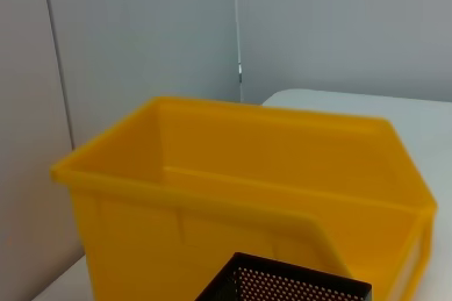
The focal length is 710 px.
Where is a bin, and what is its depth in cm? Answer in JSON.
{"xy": [192, 181], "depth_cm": 56.7}
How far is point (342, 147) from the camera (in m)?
0.491
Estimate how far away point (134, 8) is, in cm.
64.5
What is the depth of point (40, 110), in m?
0.535
